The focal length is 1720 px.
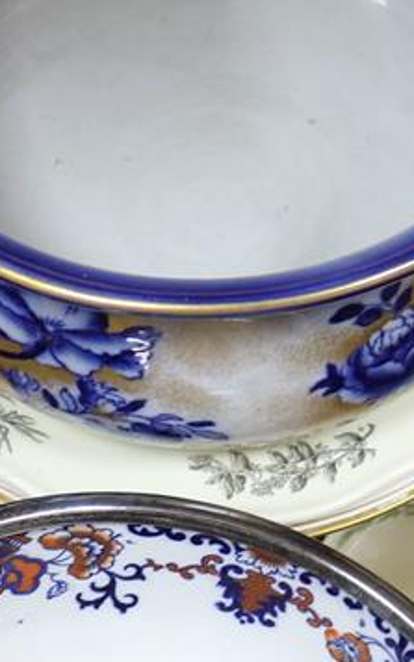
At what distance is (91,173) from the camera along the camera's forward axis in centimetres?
56

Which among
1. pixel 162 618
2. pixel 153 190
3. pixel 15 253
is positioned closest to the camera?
pixel 15 253

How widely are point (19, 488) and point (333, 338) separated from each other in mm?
107

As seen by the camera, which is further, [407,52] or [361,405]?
[407,52]

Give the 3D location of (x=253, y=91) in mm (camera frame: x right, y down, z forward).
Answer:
(15, -79, 584)

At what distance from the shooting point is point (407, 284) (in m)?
0.41

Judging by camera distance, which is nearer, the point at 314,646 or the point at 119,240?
the point at 314,646

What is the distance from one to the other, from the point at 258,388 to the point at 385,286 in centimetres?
4

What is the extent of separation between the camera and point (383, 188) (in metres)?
0.55

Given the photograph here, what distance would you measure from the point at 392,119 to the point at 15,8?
0.42ft

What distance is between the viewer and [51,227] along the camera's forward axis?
550 mm

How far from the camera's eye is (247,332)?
405 mm

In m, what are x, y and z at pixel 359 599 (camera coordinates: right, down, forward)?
(0.04, 0.07, 0.45)

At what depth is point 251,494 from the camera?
475 mm

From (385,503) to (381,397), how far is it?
38mm

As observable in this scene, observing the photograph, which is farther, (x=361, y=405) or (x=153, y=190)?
(x=153, y=190)

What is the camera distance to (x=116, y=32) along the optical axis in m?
0.59

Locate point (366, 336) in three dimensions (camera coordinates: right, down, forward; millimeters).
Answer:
(39, 1, 422)

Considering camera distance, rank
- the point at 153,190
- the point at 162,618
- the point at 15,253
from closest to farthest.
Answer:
the point at 15,253, the point at 162,618, the point at 153,190

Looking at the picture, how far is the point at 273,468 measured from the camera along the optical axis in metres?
0.48

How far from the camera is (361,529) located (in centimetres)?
53

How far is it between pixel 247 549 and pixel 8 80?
0.19m
